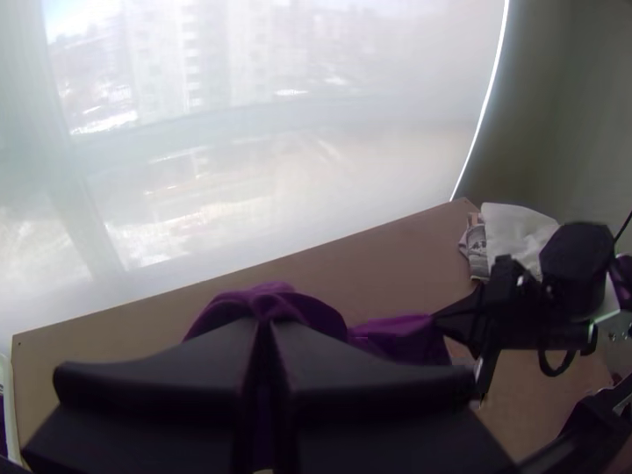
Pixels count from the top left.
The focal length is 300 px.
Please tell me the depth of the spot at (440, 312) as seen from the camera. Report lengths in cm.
Its depth is about 32.8 centimetres.
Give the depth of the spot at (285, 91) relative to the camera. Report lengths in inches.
That's 24.0 inches.
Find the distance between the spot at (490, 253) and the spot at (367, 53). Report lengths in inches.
Looks like 21.0 inches.
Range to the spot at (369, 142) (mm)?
About 822 millimetres.
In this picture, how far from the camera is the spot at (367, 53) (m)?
Estimated at 0.627 metres.
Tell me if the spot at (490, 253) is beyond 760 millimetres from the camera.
No
